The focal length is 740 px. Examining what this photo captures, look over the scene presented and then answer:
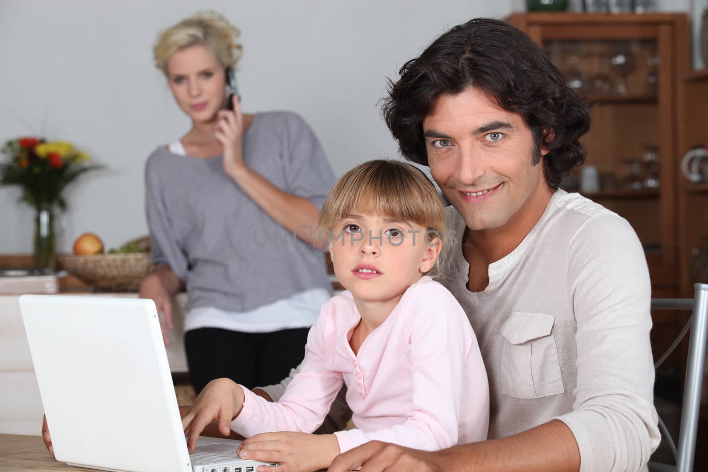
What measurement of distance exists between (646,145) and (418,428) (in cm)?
299

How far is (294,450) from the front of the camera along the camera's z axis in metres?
0.89

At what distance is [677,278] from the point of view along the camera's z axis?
3.45 metres

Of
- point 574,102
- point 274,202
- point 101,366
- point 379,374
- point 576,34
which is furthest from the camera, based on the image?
point 576,34

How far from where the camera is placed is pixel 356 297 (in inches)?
45.6

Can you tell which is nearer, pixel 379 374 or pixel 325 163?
pixel 379 374

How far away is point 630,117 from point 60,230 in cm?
273

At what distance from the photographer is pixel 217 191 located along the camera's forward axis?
2.29 meters

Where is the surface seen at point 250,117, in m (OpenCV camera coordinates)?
(-0.34, -0.39, 2.41)

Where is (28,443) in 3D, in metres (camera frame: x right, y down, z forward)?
(-0.48, 0.31, 1.10)

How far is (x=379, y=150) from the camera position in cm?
354

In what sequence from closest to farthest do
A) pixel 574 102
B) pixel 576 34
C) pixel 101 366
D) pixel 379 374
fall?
pixel 101 366 < pixel 379 374 < pixel 574 102 < pixel 576 34

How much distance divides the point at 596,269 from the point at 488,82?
0.36 m

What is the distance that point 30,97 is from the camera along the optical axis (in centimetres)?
341

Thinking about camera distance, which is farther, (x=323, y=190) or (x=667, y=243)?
(x=667, y=243)

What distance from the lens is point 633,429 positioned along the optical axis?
0.95 meters

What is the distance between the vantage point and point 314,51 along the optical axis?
11.6 ft

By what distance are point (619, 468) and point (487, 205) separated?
0.49m

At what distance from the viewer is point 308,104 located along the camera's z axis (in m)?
3.51

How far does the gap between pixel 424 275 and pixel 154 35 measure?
8.54 feet

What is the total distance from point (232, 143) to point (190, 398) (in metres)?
0.87

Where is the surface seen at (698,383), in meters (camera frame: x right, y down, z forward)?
(0.54, 0.23, 1.16)

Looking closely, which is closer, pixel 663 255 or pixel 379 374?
pixel 379 374
